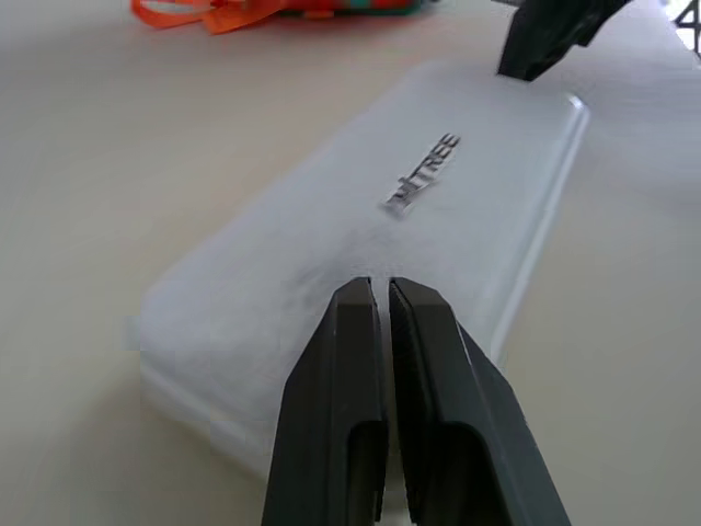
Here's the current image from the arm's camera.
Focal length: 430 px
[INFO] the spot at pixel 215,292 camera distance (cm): 10.3
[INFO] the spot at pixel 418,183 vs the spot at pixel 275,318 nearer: spot at pixel 275,318
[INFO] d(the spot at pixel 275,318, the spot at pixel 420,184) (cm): 6.8
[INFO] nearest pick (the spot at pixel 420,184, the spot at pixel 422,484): spot at pixel 422,484
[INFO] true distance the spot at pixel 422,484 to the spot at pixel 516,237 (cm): 8.4
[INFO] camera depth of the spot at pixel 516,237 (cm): 12.7
